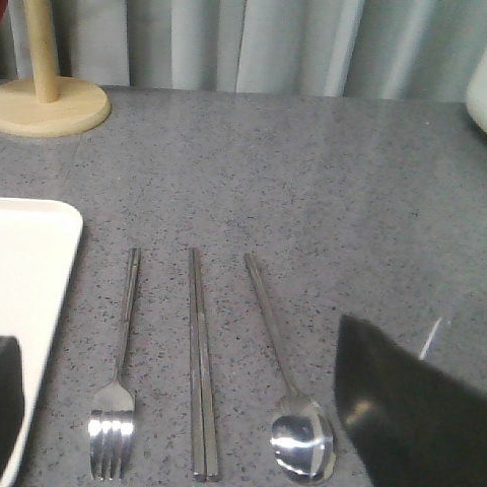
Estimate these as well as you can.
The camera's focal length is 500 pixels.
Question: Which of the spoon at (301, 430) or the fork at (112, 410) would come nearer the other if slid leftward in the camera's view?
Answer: the spoon

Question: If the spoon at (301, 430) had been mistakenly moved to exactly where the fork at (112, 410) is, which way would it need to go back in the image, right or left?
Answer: right

